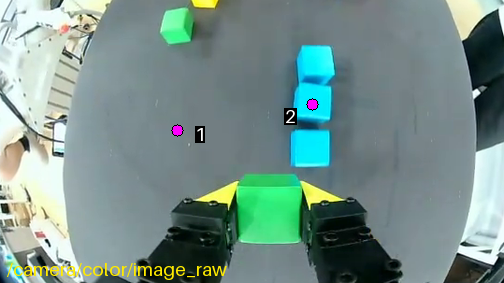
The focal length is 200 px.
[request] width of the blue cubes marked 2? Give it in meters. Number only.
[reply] 0.03
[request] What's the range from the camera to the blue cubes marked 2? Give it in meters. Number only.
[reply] 0.17
